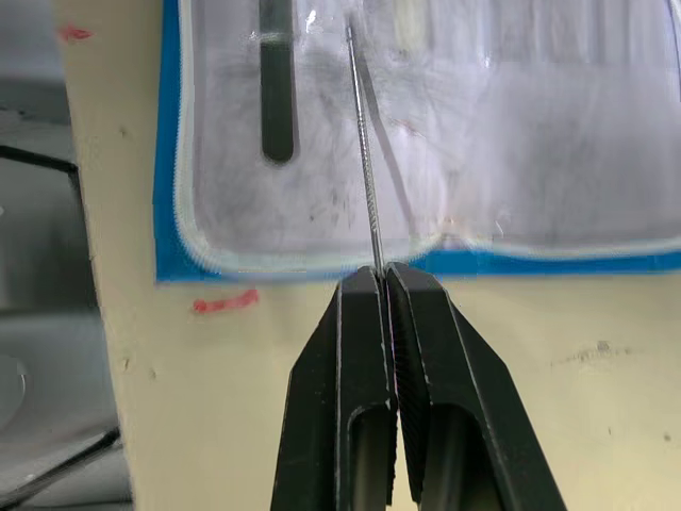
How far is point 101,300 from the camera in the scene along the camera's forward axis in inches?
4.92

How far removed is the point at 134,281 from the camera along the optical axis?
0.414 ft

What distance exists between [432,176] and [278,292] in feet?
0.199

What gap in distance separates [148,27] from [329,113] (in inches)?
2.50

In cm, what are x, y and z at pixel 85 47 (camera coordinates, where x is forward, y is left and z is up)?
(12.9, 8.0, 6.3)

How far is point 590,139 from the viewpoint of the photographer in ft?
0.456

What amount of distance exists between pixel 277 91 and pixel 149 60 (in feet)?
0.137

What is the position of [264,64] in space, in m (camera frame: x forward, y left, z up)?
(0.129, 0.024, 0.058)

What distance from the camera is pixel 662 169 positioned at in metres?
0.141

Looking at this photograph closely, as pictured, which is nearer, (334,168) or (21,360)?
(334,168)

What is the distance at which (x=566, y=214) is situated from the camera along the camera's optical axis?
0.137 metres

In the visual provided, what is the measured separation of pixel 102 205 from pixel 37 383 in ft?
0.666

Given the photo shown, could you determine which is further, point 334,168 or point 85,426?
point 85,426

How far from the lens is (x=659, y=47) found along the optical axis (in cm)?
14.3

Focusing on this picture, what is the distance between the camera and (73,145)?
5.02 inches

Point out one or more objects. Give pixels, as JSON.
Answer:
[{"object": "thin silver probe", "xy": [365, 138]}]

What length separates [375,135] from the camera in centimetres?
13.2
